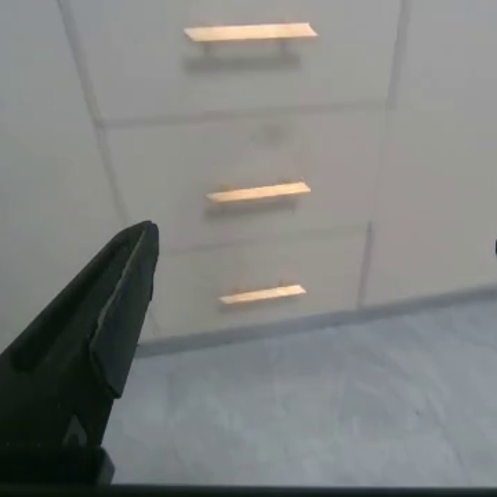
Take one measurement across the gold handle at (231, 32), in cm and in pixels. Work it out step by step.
Real size ≈ 15.3 cm
Endpoints: (187, 35), (312, 29)
Size in pixels = √((312 − 187)² + (35 − 29)²) = 125 px
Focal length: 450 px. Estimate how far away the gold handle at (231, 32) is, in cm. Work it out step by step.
Depth = focal length × real size ÷ size in pixels = 450 × 15.3 ÷ 125 = 55.1 cm
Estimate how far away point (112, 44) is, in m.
0.519
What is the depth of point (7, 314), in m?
0.760
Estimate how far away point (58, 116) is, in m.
0.555
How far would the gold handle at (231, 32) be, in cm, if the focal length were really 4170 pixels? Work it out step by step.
Depth = focal length × real size ÷ size in pixels = 4170 × 15.3 ÷ 125 = 510.4 cm
